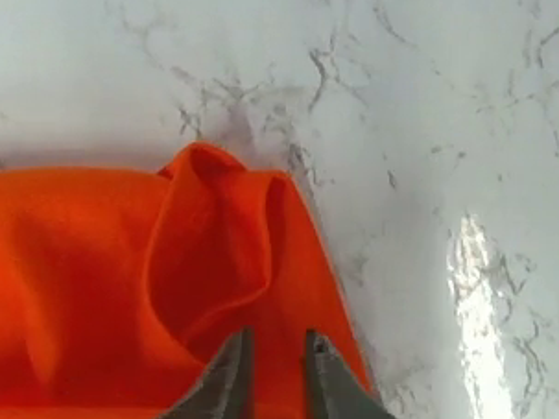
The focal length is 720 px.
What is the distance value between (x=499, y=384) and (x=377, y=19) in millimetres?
98

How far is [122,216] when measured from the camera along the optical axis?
17.9cm

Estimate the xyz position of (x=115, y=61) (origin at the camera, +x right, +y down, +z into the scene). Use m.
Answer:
(-0.042, -0.037, 0.187)

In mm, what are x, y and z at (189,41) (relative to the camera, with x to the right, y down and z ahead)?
(-22, -42, 183)

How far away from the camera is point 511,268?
0.590 ft

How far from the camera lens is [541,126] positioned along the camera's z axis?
0.570 ft

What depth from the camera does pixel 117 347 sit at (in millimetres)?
183

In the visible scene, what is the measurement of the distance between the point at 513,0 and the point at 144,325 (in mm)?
117

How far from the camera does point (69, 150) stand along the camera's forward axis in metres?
0.19

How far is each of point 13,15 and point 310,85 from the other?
0.259 feet

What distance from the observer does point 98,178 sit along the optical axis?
182mm

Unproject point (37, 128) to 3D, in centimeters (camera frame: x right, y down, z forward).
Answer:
(-6.4, -2.1, 19.3)

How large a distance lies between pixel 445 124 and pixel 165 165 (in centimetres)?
7.1

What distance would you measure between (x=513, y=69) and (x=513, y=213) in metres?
0.04

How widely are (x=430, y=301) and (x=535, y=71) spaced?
62 mm

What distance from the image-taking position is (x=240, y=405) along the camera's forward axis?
107 millimetres

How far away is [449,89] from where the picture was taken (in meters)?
0.18

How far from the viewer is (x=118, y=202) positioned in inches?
7.06
